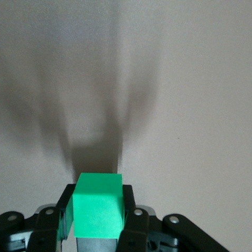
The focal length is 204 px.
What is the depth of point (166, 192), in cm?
20.1
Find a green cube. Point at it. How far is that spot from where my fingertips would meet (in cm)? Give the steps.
Where the fingertips would meet: pixel (99, 205), depth ≈ 16.4 cm
Green cube: pixel (97, 212), depth ≈ 12.8 cm
Forward = object depth - fingertip depth = 12.8 - 16.4 = -3.6 cm
Right of the fingertips ≈ 0.2 cm
Down from the fingertips ≈ -0.9 cm
Total distance = sqrt(forward^2 + right^2 + down^2) = sqrt((-3.6)^2 + 0.2^2 + (-0.9)^2) = 3.7 cm
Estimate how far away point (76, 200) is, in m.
0.128
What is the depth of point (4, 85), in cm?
15.3
